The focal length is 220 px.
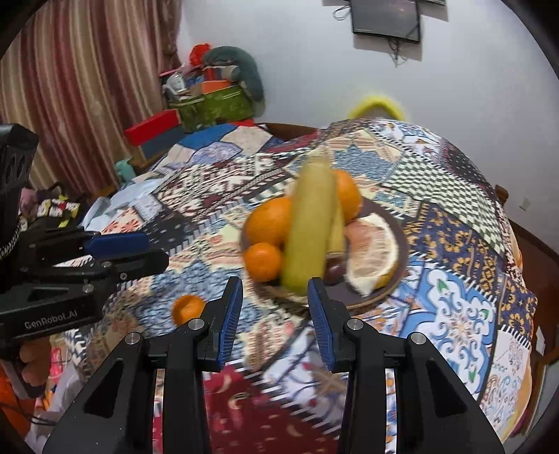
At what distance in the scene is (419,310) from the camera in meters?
0.162

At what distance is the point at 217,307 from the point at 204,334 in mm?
18

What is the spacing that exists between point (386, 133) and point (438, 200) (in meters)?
0.244

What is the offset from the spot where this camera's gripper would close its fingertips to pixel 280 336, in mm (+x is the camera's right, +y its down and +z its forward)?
(5, 56, 47)

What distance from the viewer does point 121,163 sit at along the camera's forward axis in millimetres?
1290

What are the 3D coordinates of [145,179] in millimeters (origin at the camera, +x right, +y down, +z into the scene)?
(-505, -206, 731)

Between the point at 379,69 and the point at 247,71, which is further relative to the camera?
the point at 247,71

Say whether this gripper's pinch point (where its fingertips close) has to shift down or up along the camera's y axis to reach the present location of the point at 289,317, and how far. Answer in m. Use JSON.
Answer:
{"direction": "down", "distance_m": 0.043}

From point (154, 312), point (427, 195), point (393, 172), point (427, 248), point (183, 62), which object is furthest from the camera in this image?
point (183, 62)

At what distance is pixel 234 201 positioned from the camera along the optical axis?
30.2cm

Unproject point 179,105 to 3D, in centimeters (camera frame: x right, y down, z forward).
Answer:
(-72.0, -97.2, 135.2)

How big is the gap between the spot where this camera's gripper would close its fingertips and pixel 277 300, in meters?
0.078

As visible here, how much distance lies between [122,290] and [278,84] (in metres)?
1.607

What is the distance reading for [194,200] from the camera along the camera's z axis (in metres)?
0.305

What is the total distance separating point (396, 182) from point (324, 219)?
0.248 meters

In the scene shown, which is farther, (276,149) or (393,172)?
(276,149)

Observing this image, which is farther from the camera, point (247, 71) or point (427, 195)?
point (247, 71)

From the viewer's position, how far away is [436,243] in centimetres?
21.2

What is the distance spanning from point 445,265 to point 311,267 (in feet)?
0.579

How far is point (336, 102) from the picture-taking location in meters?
1.199

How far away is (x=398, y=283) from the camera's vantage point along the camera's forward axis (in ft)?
0.573

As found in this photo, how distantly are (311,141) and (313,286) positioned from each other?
1.679ft

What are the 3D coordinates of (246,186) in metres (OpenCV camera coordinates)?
(-0.041, -0.070, 0.328)

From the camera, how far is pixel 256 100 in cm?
144.5

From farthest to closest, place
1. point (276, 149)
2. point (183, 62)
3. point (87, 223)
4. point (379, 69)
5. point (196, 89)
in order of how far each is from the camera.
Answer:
point (183, 62), point (196, 89), point (379, 69), point (87, 223), point (276, 149)

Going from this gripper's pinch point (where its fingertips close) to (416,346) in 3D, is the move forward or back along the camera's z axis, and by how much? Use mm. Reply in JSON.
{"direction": "back", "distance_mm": 71}

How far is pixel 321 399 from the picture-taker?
0.127m
